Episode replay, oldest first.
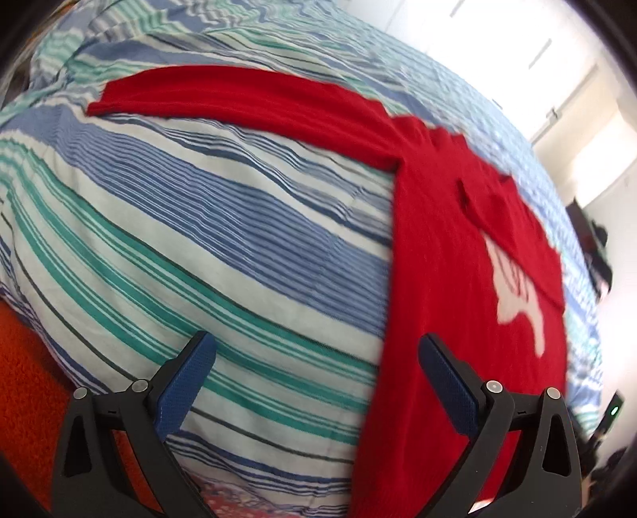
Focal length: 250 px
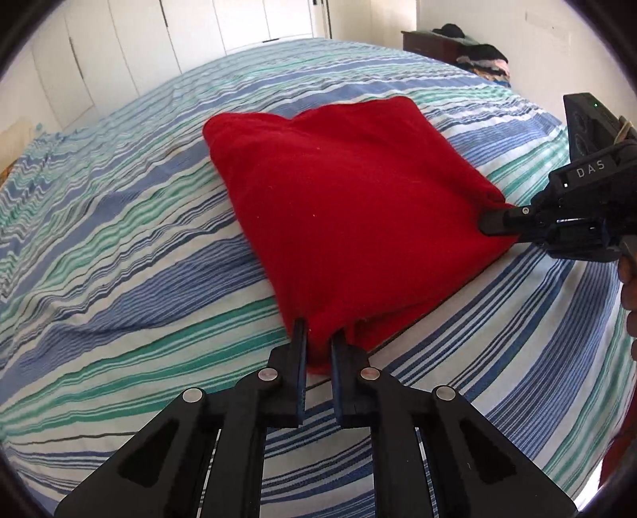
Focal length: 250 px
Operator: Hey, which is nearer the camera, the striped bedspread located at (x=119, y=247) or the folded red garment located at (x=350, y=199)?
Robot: the folded red garment
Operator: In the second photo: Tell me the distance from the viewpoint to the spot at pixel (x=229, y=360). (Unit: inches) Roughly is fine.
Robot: Roughly 5 in.
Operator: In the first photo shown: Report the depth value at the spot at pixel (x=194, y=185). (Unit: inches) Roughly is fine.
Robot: It's 5 in away.
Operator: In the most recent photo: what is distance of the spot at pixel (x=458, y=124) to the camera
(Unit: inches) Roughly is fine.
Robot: Somewhere near 9 in.
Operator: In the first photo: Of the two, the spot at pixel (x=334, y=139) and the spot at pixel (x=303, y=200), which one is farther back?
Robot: My answer is the spot at pixel (x=334, y=139).
